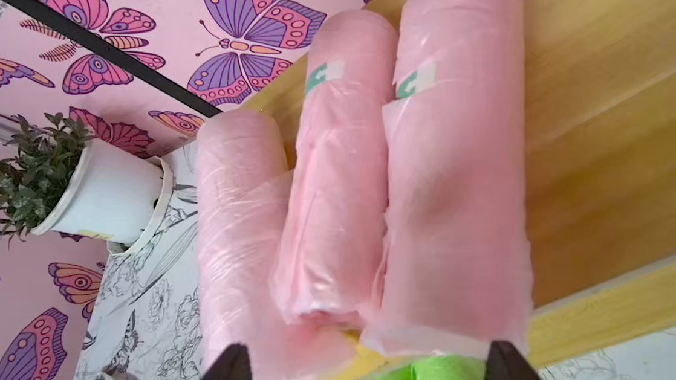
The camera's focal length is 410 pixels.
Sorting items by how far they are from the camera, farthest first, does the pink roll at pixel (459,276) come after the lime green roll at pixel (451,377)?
yes

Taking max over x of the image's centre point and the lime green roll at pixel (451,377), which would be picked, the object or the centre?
the object

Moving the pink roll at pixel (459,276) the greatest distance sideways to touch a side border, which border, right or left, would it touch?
left

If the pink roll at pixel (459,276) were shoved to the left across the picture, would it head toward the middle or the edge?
the middle

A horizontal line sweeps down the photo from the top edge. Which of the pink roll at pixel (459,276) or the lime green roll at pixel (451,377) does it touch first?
the pink roll

